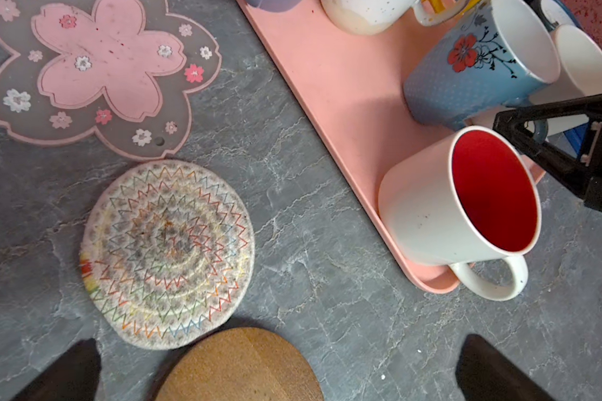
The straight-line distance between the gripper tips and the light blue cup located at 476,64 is 26.5 cm.
